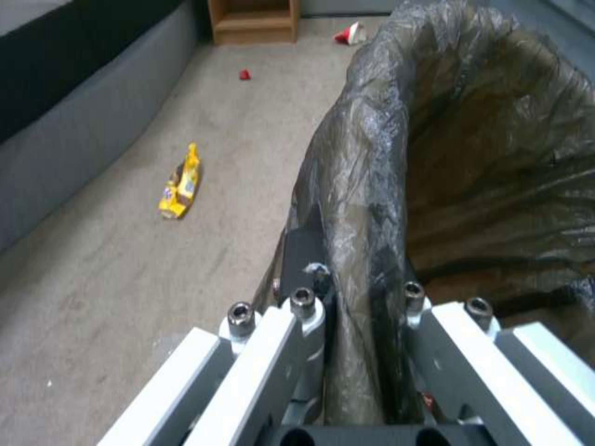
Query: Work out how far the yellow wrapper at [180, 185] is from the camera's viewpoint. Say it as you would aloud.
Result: seventy-three centimetres
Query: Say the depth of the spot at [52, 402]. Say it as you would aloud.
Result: forty-six centimetres
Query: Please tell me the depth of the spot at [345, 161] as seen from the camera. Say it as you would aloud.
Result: twelve centimetres
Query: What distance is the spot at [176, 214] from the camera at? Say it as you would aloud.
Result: sixty-nine centimetres
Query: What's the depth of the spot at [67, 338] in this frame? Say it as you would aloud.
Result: fifty-three centimetres
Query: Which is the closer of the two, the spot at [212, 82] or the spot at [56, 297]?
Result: the spot at [56, 297]
